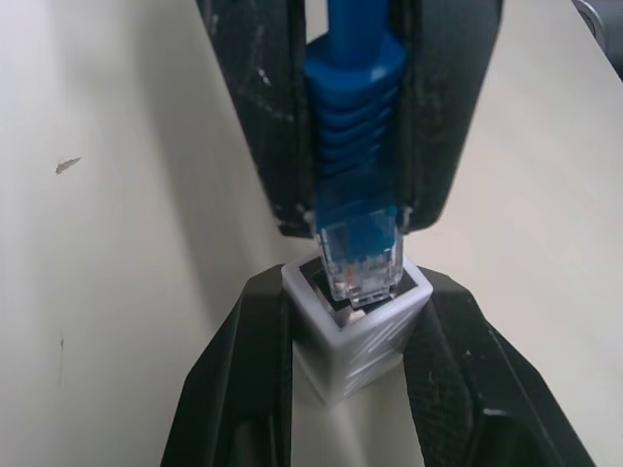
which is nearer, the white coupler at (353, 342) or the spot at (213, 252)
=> The white coupler at (353, 342) is in front.
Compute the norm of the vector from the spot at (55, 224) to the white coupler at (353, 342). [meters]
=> roughly 0.090 m
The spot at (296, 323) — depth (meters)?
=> 0.080 m from the camera.
